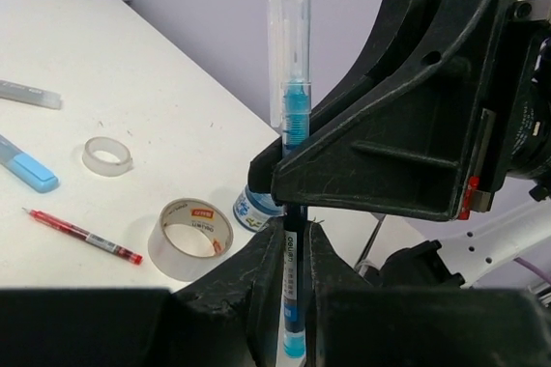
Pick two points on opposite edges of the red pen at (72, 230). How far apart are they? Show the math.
Physical size ≈ 12.2 cm
Edge pixels: (26, 210), (141, 261)
Apparent size = √((141 − 26)² + (261 − 210)²) = 126 px
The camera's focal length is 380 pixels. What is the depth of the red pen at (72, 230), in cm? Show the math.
Depth = focal length × physical size ÷ apparent size = 380 × 12.2 ÷ 126 = 36.8 cm
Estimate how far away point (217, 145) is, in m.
0.617
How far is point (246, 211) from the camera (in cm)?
51.1
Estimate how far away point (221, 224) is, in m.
0.457
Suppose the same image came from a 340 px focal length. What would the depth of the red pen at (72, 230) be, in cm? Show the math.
Depth = focal length × physical size ÷ apparent size = 340 × 12.2 ÷ 126 = 32.9 cm
